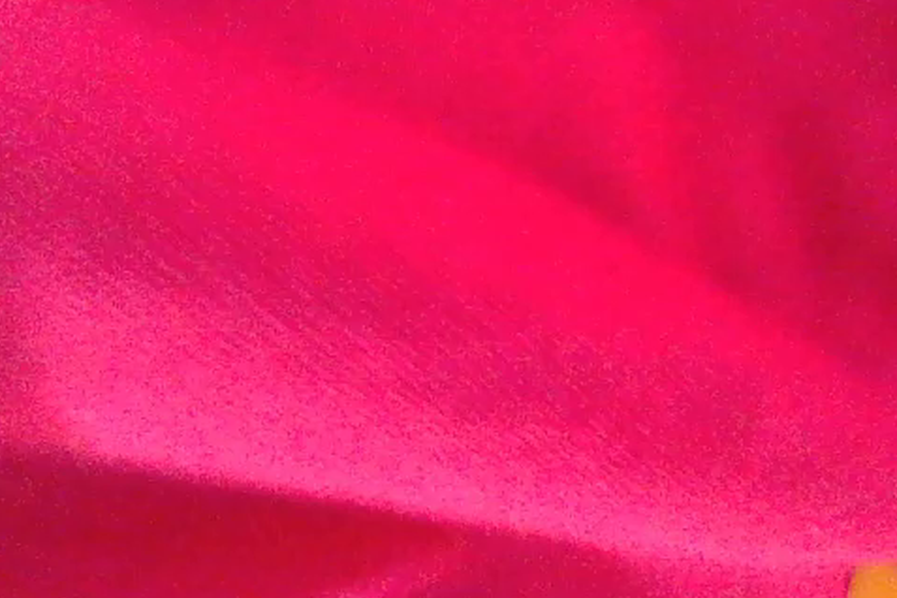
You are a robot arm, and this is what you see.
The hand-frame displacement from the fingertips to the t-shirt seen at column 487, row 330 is 0 mm right, 39 mm up and 3 mm back.
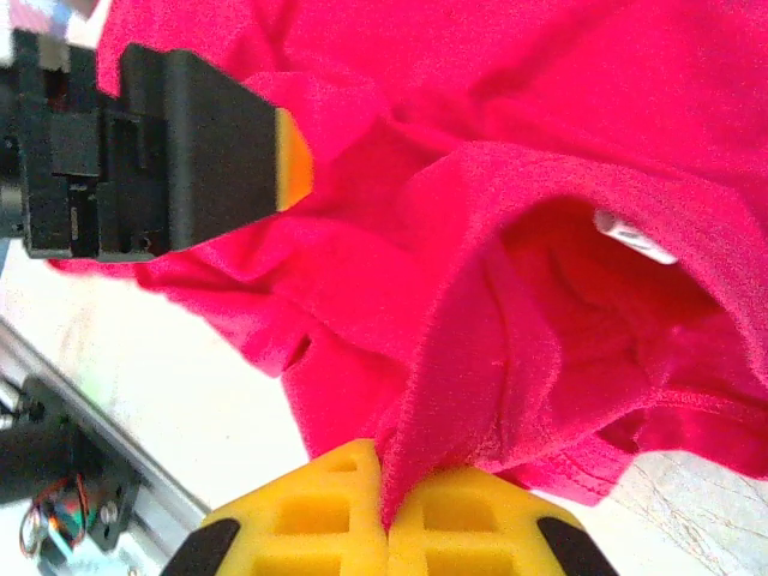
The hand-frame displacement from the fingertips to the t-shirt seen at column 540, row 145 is 76 mm right, 35 mm up and 166 mm forward.
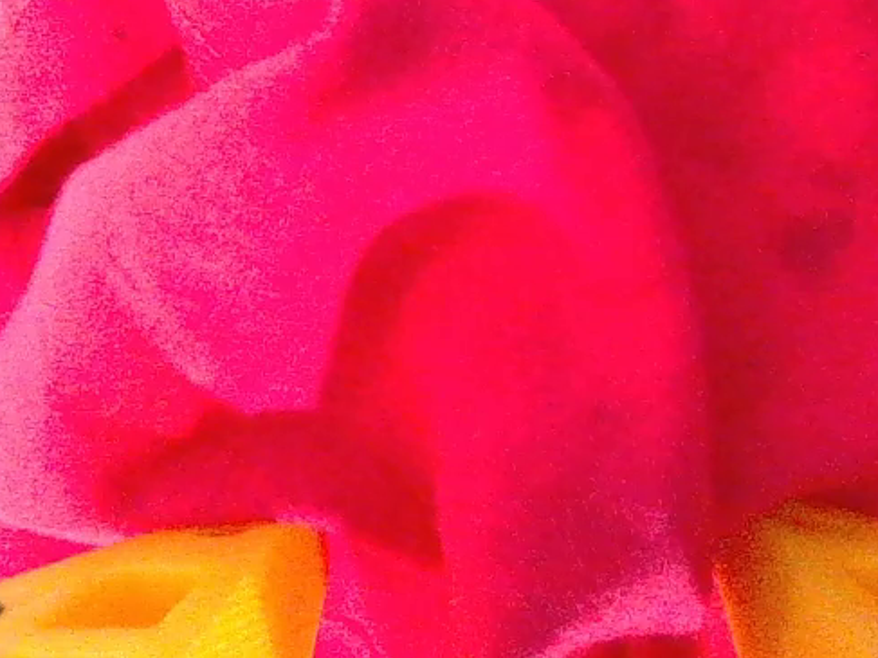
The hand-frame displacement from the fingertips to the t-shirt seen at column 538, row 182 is 1 mm right, 47 mm up and 1 mm forward.
